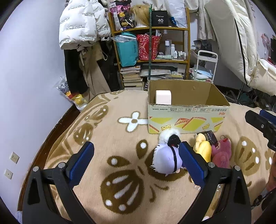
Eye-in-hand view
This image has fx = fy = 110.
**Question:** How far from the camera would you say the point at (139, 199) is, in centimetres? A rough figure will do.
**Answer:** Roughly 19 cm from the viewpoint.

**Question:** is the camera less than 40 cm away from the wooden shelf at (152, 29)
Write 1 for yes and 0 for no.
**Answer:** 0

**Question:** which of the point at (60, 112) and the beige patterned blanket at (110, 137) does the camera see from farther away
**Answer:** The point at (60, 112) lies farther out.

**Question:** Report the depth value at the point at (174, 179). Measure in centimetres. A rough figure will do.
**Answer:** About 21 cm.

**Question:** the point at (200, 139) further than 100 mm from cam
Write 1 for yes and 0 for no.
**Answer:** 1

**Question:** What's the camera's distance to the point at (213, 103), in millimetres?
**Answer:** I'd estimate 319 mm.

